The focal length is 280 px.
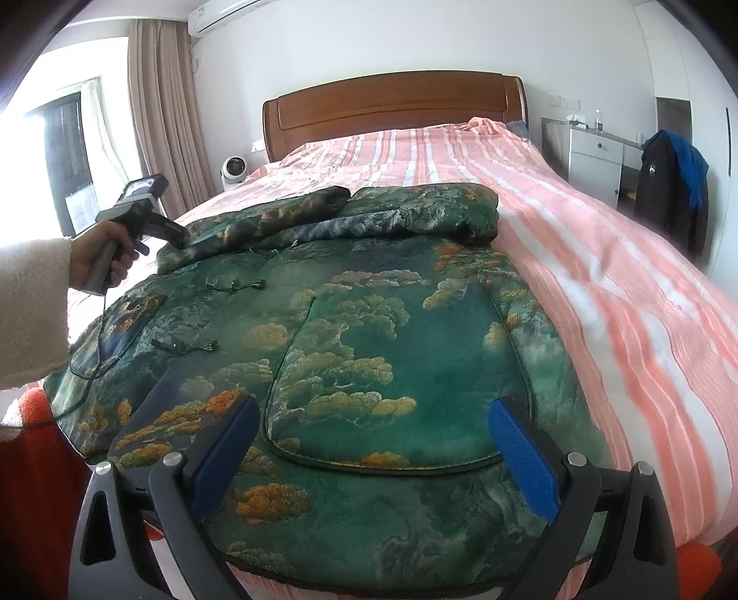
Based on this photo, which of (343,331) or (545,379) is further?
(343,331)

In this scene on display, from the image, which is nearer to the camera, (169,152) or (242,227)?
(242,227)

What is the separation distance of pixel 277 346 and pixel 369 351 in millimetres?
69

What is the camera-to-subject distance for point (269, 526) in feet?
0.31

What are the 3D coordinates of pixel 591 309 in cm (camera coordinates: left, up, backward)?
(-20.5, 0.7, -20.8)

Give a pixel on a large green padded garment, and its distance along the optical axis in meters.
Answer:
(369, 333), 0.187 meters

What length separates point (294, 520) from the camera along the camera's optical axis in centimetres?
9.7

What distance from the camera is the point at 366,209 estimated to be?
0.35 meters

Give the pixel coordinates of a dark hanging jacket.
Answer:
(669, 185)

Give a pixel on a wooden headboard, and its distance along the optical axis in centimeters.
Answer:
(392,106), 175.3 centimeters

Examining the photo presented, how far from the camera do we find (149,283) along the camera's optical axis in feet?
1.11

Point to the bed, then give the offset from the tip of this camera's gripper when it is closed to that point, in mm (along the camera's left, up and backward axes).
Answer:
[600, 259], offset (-322, 117, -171)

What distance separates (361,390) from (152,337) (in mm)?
234

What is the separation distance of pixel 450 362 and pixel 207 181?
3.48m

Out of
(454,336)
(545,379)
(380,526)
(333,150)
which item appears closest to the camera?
(380,526)

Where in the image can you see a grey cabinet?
[595, 157]

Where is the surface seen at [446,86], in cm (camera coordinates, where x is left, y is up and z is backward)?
(-57.7, 175.7, -159.4)

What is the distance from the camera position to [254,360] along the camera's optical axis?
7.30 inches

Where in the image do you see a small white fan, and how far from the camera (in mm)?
(233, 171), 2348 mm

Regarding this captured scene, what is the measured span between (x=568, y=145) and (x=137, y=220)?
7.489ft

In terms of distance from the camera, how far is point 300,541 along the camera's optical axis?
0.09 meters

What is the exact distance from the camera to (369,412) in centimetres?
14.1

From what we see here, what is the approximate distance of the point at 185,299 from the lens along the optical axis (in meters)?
0.29
